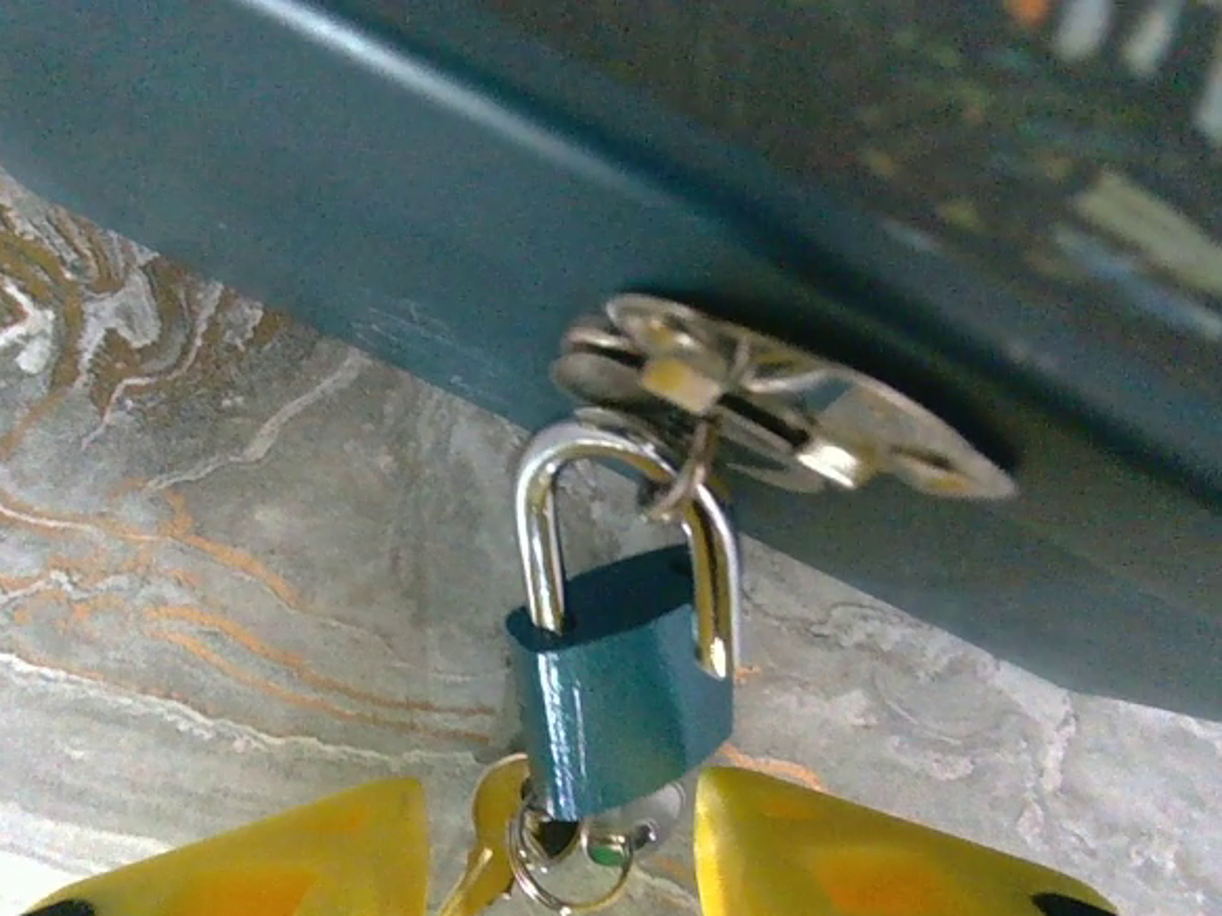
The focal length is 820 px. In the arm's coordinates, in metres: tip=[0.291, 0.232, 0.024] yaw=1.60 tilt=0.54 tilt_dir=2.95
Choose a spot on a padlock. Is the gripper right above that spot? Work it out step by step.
Padlock: at (625, 703)
Spot straight below the gripper: (563, 813)
Offset right in the image ≈ 0.005 m
Offset up in the image ≈ 0.013 m
Image right, in the arm's axes = (cos(yaw), sin(yaw)) = (cos(1.60), sin(1.60)) = (-0.029, 1.000)
Image up, in the arm's axes = (-sin(yaw), cos(yaw)) = (-1.000, -0.029)
Move = offset right * image right + offset up * image up = 0.005 * (-0.029, 1.000) + 0.013 * (-1.000, -0.029) = (-0.013, 0.005) m
Target = tip + move = (0.291, 0.232) + (-0.013, 0.005) = (0.278, 0.237) m
Distance to move = sqrt((-0.013)^2 + 0.005^2) = 0.014 m
Lined up (within 0.02 m)? 0.014 < 0.02, so yes
